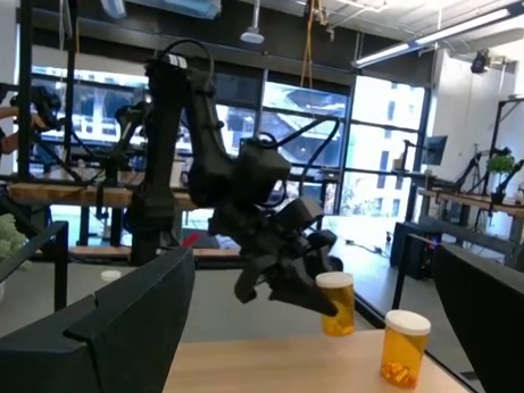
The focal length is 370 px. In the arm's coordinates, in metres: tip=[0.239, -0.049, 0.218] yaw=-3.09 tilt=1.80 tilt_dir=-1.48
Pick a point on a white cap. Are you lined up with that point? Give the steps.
White cap: at (407, 323)
Where the gripper would land if lowered straight down: below the image
Offset right in the image ≈ 0.137 m
Offset up in the image ≈ 0.274 m
Image right, in the arm's axes = (cos(yaw), sin(yaw)) = (cos(-3.09), sin(-3.09)) = (-0.999, -0.052)
Image up, in the arm's axes = (-sin(yaw), cos(yaw)) = (0.052, -0.999)
Move = offset right × image right + offset up × image up = 0.137 × (-0.999, -0.052) + 0.274 × (0.052, -0.999) = (-0.123, -0.281) m
New position = tip + move = (0.239, -0.049) + (-0.123, -0.281) = (0.116, -0.330) m
Distance to move = √((-0.123)² + (-0.281)²) = 0.307 m
Lined up (within 0.02 m)? 0.307 ≥ 0.02, so no
